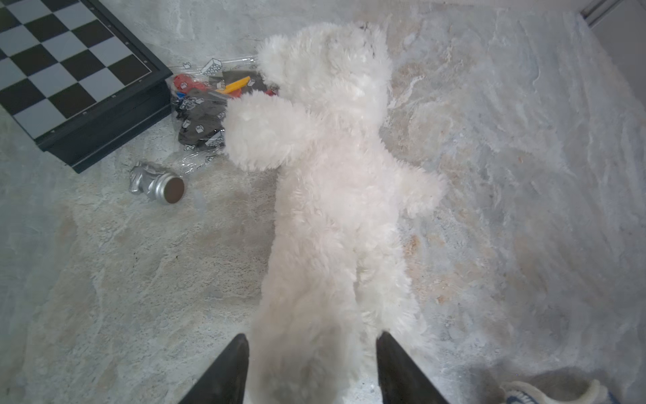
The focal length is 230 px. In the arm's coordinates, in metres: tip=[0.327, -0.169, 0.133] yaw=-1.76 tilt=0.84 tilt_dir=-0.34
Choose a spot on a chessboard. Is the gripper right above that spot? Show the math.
Chessboard: pixel (79, 73)
Spot straight below the gripper: (305, 341)
Gap right in the picture ≈ -0.202 m
Gap up in the picture ≈ 0.206 m
Picture right, in the arm's axes = (cos(yaw), sin(yaw)) = (cos(-1.76), sin(-1.76)) = (-0.188, -0.982)
Picture up, in the arm's axes = (-sin(yaw), cos(yaw)) = (0.982, -0.188)
Move = gap right * picture right + gap up * picture up = -0.202 * (-0.188, -0.982) + 0.206 * (0.982, -0.188) = (0.240, 0.160) m
Goal = tip + move = (0.327, -0.169) + (0.240, 0.160) = (0.567, -0.009) m
Length of the move = sqrt(0.240^2 + 0.160^2) = 0.288 m
Lined up (within 0.02 m)? 0.288 >= 0.02, so no
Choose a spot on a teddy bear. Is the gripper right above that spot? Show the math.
Teddy bear: pixel (337, 295)
Spot straight below the gripper: (305, 341)
Gap right in the picture ≈ 0.020 m
Gap up in the picture ≈ 0.019 m
Picture right, in the arm's axes = (cos(yaw), sin(yaw)) = (cos(-1.76), sin(-1.76)) = (-0.188, -0.982)
Picture up, in the arm's axes = (-sin(yaw), cos(yaw)) = (0.982, -0.188)
Move = gap right * picture right + gap up * picture up = 0.020 * (-0.188, -0.982) + 0.019 * (0.982, -0.188) = (0.015, -0.023) m
Goal = tip + move = (0.327, -0.169) + (0.015, -0.023) = (0.342, -0.192) m
Length of the move = sqrt(0.015^2 + (-0.023)^2) = 0.027 m
Lined up (within 0.02 m)? 0.027 >= 0.02, so no
